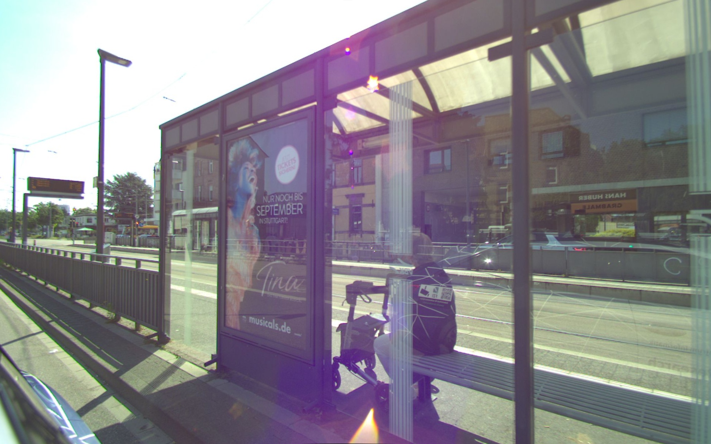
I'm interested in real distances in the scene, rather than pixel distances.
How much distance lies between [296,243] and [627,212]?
2843cm

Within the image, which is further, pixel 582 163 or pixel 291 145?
pixel 582 163

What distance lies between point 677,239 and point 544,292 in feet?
41.3

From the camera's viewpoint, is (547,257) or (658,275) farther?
(547,257)

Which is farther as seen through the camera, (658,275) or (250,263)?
(250,263)

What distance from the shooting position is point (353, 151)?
246cm

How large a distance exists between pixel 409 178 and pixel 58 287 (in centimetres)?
918

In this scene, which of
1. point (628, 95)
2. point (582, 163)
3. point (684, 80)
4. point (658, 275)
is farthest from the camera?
point (582, 163)

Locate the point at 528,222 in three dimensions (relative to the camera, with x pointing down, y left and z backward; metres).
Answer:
(0.01, -0.83, -1.73)

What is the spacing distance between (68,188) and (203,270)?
19.2ft

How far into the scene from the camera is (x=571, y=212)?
3365 centimetres

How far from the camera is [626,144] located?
18.2m

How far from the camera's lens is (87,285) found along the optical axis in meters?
6.70

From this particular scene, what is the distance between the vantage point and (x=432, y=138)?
404cm

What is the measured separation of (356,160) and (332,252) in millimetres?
15944

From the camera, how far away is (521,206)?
1724mm

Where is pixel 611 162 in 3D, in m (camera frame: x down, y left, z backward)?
(-2.87, -13.18, -18.59)

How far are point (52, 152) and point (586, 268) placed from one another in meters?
24.6

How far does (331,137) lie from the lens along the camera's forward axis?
8.63 feet

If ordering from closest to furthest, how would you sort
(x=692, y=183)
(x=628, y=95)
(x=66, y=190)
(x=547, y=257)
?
(x=628, y=95) → (x=547, y=257) → (x=66, y=190) → (x=692, y=183)

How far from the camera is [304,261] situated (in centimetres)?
1664

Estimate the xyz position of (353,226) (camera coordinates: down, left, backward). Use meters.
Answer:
(0.04, -0.02, -2.42)

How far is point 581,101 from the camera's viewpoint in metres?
3.26
